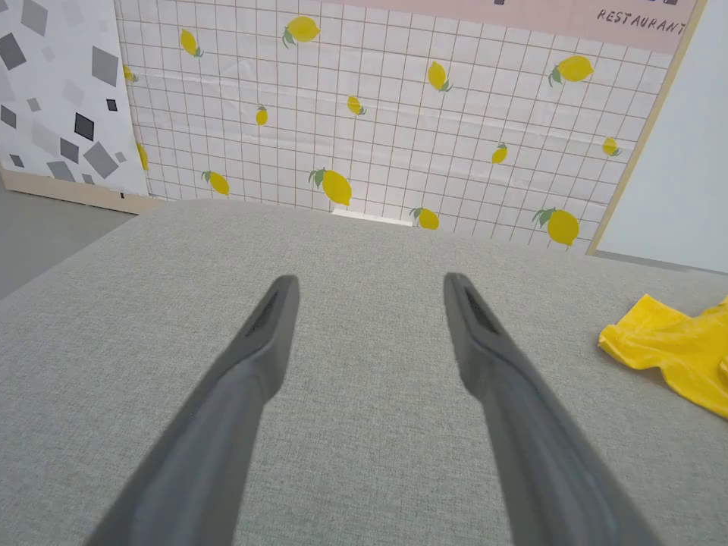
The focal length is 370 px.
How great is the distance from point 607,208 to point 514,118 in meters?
0.32

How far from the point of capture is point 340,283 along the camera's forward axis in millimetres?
329

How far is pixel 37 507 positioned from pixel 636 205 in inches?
51.54

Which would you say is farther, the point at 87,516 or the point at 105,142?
the point at 105,142

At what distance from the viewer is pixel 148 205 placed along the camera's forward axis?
3.555 ft

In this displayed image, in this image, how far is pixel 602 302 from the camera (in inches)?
13.77

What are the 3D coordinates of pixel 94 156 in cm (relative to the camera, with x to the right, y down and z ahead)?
(-77.8, -33.6, 102.0)

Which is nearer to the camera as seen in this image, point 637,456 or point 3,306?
point 637,456

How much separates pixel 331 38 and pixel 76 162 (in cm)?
84.3

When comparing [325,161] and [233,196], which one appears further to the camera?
[233,196]

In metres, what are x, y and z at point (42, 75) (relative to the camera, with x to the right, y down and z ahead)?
(-0.855, -0.524, 0.909)

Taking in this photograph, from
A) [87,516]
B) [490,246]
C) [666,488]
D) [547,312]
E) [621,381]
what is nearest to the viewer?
[87,516]

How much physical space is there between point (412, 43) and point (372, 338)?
0.73 meters

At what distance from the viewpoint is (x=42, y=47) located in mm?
868

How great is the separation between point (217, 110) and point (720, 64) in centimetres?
122.4

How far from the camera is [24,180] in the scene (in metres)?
1.11

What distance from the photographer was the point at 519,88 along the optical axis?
30.64 inches

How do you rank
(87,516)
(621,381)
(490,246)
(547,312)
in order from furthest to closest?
(490,246)
(547,312)
(621,381)
(87,516)

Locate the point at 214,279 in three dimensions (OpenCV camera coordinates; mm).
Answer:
(-131, 5, 320)

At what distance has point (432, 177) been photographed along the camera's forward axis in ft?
2.98

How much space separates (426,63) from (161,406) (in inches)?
32.10

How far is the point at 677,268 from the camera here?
106.6cm

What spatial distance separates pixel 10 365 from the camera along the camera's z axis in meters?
0.23
